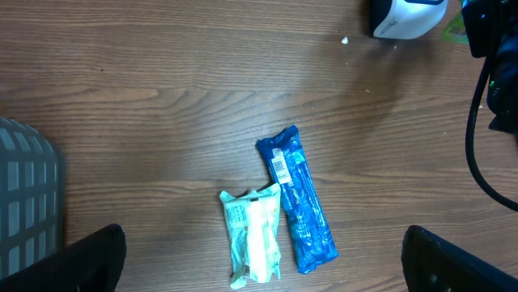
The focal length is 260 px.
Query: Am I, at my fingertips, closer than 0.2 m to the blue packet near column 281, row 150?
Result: no
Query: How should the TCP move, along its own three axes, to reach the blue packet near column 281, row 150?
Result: right 0.028 m / down 0.087 m / forward 0.242 m
